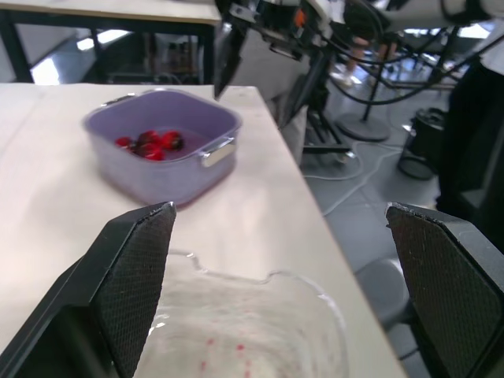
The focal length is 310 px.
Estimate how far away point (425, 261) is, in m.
0.078
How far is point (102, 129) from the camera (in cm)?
38.0
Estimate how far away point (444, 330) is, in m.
0.070
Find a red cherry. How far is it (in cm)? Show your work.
Pixel: (172, 141)
Endpoints: (161, 140), (183, 140)
Size in pixels = 183 − 161 = 22 px
Physical size ≈ 2.8 cm
Depth = focal length × physical size / size in pixels = 310 × 2.8 / 22 = 39.5 cm
